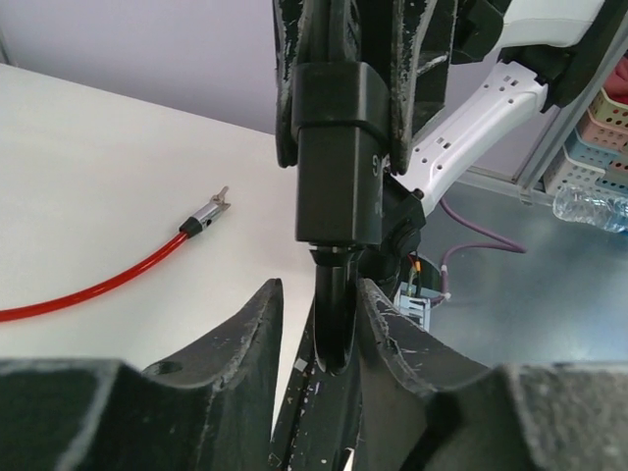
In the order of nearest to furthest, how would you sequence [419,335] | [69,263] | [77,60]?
[419,335] → [69,263] → [77,60]

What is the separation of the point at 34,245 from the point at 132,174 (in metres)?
0.169

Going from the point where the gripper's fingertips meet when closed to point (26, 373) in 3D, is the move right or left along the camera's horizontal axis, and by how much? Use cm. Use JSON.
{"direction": "left", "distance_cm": 2.6}

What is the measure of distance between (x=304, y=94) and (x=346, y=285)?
0.171 ft

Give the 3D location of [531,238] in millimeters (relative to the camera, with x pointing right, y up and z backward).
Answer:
(350, -6, -666)

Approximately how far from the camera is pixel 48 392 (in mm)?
38

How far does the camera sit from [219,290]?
1.690 ft

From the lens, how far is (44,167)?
618 mm

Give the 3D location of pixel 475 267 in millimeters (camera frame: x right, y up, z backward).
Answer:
(234, -46, -604)

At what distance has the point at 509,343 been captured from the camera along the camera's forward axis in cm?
51.9

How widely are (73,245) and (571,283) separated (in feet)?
2.258

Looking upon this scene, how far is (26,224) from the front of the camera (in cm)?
54.3

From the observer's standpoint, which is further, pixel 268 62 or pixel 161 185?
pixel 268 62

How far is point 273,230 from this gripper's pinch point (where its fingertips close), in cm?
45.3

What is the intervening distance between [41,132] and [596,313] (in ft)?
2.859

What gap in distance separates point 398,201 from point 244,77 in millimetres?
448

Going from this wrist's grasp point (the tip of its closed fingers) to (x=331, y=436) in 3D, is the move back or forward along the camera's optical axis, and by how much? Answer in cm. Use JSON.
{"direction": "forward", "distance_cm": 26.4}

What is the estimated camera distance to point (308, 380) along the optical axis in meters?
0.454

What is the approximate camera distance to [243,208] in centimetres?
61.7

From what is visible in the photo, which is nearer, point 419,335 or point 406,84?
point 419,335

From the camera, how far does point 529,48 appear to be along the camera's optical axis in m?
0.447

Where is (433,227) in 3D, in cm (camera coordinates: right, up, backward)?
(18.6, 1.3, -65.3)

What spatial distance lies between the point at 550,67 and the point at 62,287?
594 millimetres

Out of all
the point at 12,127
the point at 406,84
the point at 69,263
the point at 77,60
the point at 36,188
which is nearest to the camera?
the point at 406,84

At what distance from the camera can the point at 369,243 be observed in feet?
0.373

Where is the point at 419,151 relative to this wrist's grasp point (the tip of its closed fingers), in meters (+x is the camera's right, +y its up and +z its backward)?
(0.117, 0.112, -0.321)

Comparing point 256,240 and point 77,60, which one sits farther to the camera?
point 77,60
